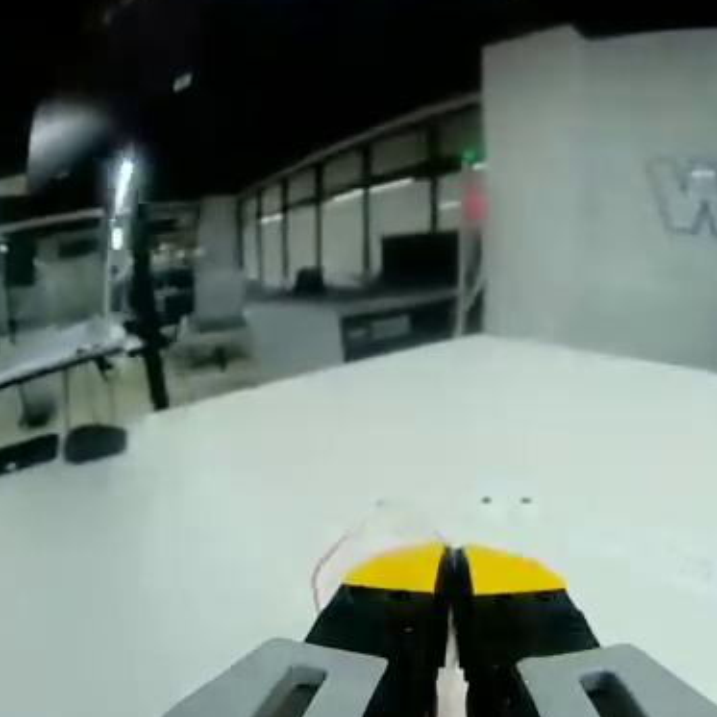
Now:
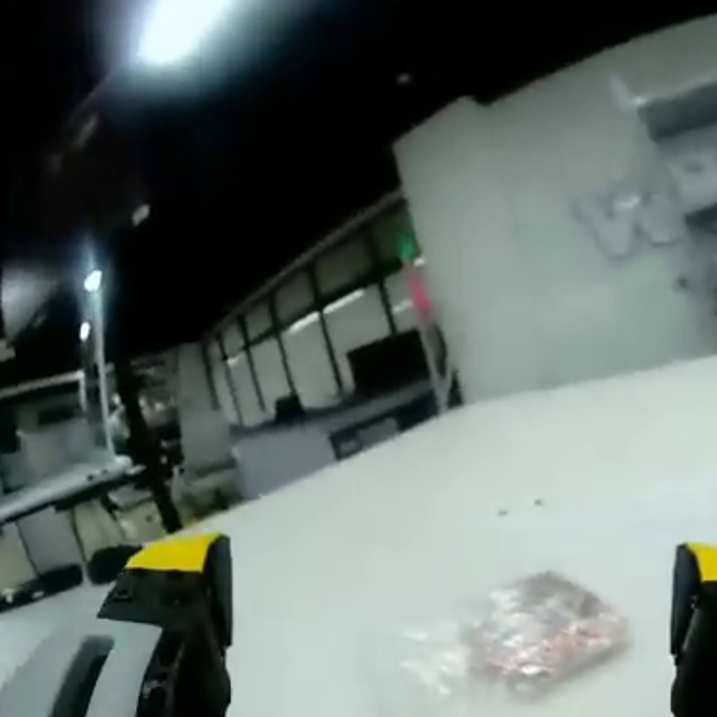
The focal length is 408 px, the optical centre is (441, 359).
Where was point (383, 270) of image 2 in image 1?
[439, 167]
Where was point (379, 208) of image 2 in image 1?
[452, 106]
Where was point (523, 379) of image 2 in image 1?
[548, 315]
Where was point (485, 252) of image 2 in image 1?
[547, 180]
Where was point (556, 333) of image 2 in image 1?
[593, 281]
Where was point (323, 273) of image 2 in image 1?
[378, 156]
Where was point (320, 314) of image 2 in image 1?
[365, 192]
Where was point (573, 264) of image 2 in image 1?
[631, 220]
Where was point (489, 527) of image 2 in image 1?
[469, 508]
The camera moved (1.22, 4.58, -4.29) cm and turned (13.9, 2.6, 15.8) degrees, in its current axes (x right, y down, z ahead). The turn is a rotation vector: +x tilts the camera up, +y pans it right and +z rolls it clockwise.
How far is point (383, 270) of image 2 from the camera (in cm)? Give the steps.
In image 1: (439, 167)
Lens distortion: too large to triangulate
Depth by eye ≈ 387.3 cm
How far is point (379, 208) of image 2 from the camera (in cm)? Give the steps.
In image 1: (452, 106)
Lens distortion: too large to triangulate
Depth by eye ≈ 372.3 cm
